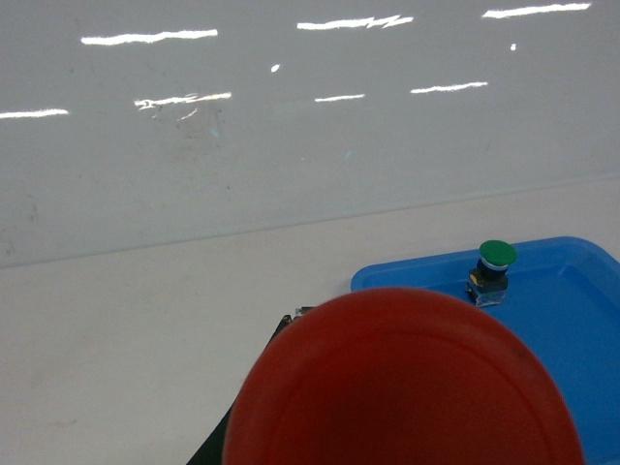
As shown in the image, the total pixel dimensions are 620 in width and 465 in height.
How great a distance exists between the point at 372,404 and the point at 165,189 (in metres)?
0.535

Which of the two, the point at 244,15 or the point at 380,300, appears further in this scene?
the point at 244,15

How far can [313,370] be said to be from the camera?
0.078 meters

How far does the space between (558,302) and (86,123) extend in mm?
620

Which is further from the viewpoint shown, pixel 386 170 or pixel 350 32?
pixel 386 170

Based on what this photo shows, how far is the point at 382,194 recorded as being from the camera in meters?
0.620

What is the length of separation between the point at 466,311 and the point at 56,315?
1.724 feet

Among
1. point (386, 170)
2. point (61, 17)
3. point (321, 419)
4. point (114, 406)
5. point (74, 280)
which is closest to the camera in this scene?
point (321, 419)

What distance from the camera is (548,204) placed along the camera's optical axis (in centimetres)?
62.3

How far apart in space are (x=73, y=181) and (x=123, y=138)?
0.091 metres

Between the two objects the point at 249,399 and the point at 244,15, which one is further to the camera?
the point at 244,15

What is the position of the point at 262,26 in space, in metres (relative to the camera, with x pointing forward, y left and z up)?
(0.492, 0.074, 0.276)

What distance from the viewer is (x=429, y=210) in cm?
61.7

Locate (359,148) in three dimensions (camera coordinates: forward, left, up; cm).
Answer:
(58.4, -5.8, 14.3)

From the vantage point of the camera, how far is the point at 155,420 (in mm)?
369

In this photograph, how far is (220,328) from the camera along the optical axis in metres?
0.448

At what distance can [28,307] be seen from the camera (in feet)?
1.575

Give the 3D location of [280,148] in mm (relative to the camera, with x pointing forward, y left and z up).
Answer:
(559, 58, 137)

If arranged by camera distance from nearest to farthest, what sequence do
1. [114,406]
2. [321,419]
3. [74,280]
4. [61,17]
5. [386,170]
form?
[321,419] → [114,406] → [61,17] → [74,280] → [386,170]

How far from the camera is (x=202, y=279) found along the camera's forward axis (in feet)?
1.674

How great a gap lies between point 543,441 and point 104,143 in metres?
0.567

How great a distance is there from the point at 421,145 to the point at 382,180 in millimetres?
81

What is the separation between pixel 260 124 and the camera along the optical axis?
21.26 inches
